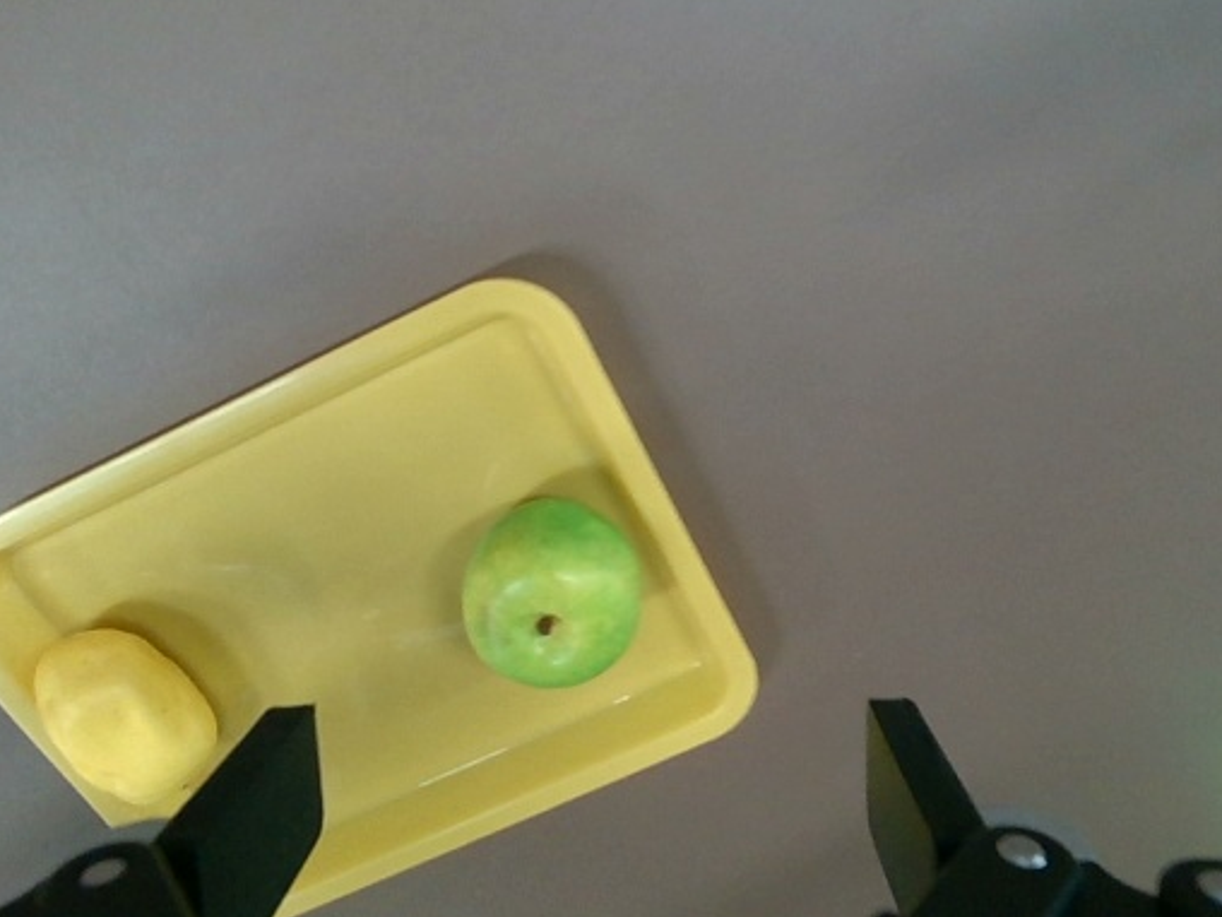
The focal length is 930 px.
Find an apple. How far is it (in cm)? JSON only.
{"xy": [556, 590], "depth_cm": 39.4}
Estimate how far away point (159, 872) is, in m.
0.104
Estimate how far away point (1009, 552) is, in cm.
48.4
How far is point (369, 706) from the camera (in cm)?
48.4
